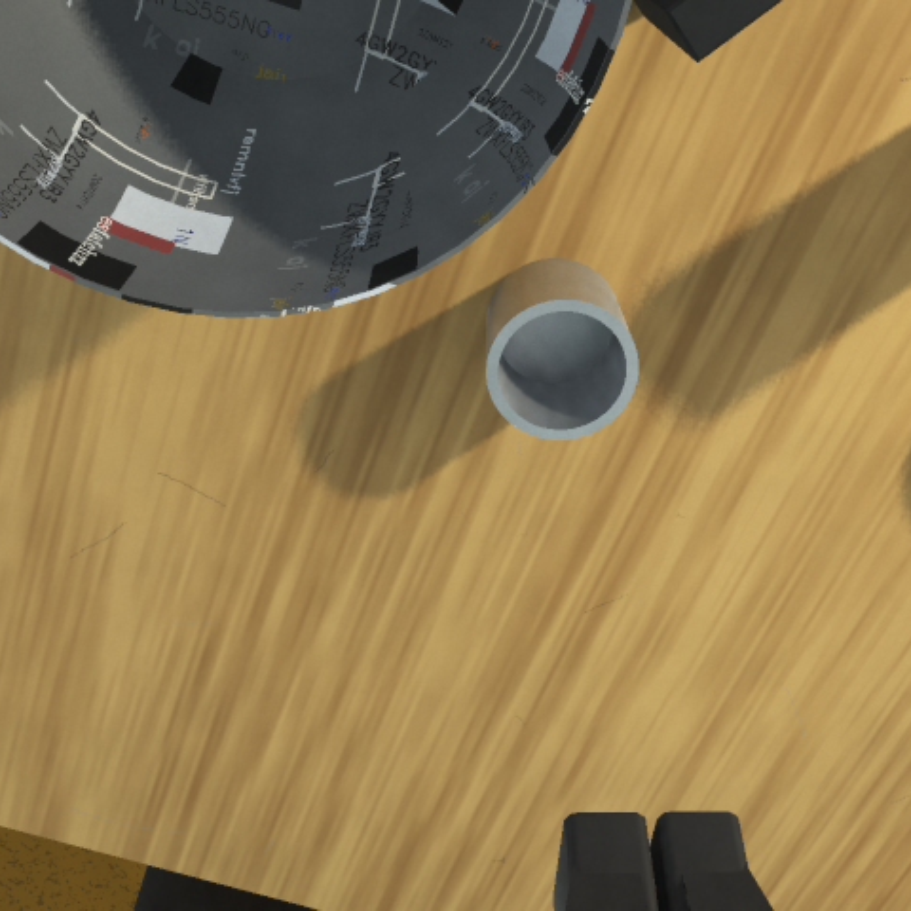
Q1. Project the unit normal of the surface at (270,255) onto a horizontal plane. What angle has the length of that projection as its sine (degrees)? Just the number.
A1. 78

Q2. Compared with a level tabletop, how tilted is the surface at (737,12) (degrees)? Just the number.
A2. 0

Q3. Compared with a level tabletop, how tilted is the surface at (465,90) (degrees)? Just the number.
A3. 57

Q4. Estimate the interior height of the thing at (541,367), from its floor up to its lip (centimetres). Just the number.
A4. 3.2

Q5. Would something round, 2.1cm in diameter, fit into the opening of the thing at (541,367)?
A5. yes

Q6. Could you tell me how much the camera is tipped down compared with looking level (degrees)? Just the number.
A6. 63

